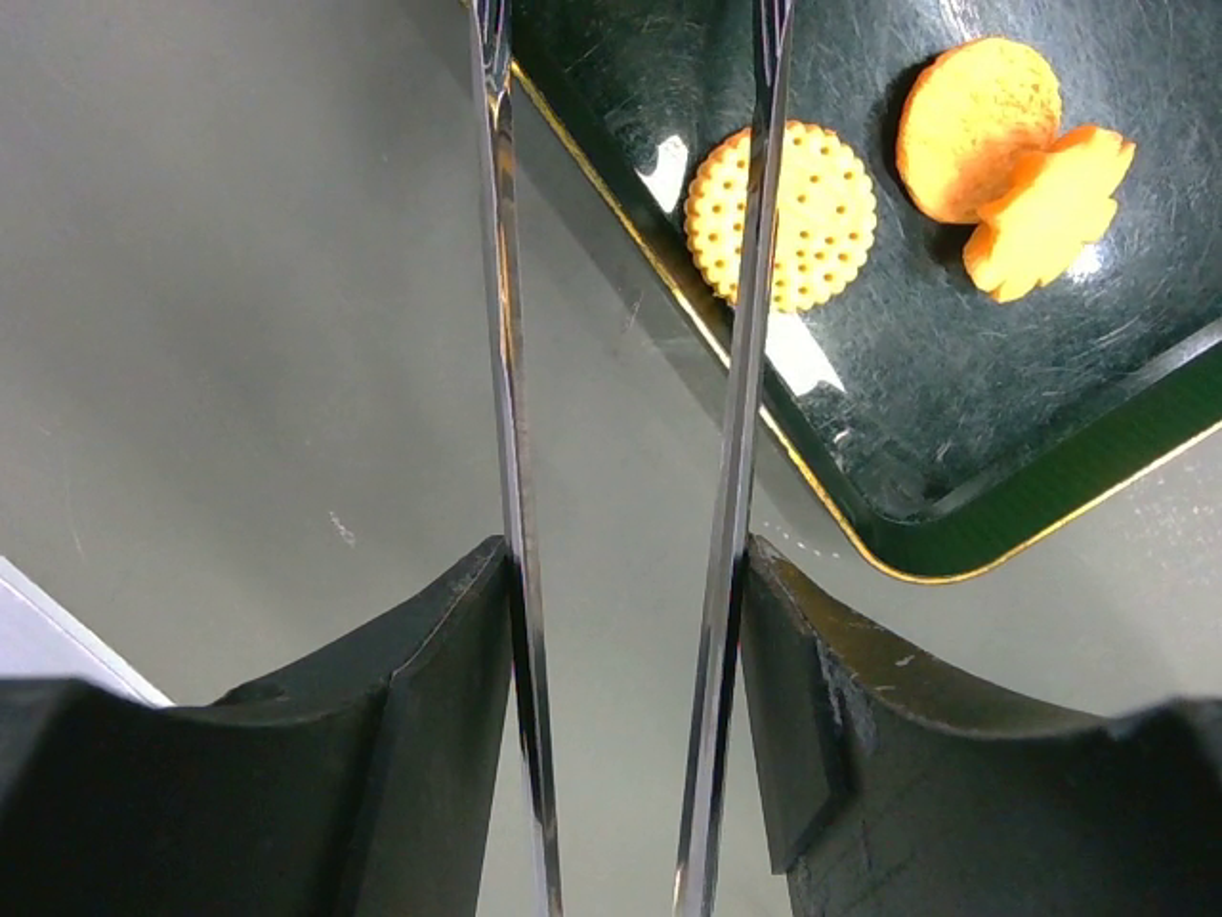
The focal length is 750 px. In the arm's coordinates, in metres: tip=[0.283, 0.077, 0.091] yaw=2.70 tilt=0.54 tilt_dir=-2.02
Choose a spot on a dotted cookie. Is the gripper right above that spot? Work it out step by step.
Dotted cookie: pixel (825, 195)
Going straight down, the gripper lands at: (626, 437)
Gap right in the image ≈ 0.051 m
Gap up in the image ≈ 0.068 m
Image right, in the arm's axes = (cos(yaw), sin(yaw)) = (cos(2.70), sin(2.70)) = (-0.904, 0.427)
Image up, in the arm's axes = (-sin(yaw), cos(yaw)) = (-0.427, -0.904)
Move = gap right × image right + gap up × image up = 0.051 × (-0.904, 0.427) + 0.068 × (-0.427, -0.904) = (-0.075, -0.040) m
New position = tip + move = (0.283, 0.077) + (-0.075, -0.040) = (0.208, 0.037) m
Length of the move = √((-0.075)² + (-0.040)²) = 0.085 m
Lined up (within 0.02 m)? 0.085 ≥ 0.02, so no
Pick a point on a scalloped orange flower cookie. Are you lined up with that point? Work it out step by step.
Scalloped orange flower cookie: pixel (1058, 209)
Going straight down, the gripper lands at: (626, 437)
Gap right in the image ≈ 0.106 m
Gap up in the image ≈ 0.066 m
Image right, in the arm's axes = (cos(yaw), sin(yaw)) = (cos(2.70), sin(2.70)) = (-0.904, 0.427)
Image up, in the arm's axes = (-sin(yaw), cos(yaw)) = (-0.427, -0.904)
Move = gap right × image right + gap up × image up = 0.106 × (-0.904, 0.427) + 0.066 × (-0.427, -0.904) = (-0.124, -0.014) m
New position = tip + move = (0.283, 0.077) + (-0.124, -0.014) = (0.159, 0.063) m
Length of the move = √((-0.124)² + (-0.014)²) = 0.125 m
Lined up (within 0.02 m)? 0.125 ≥ 0.02, so no
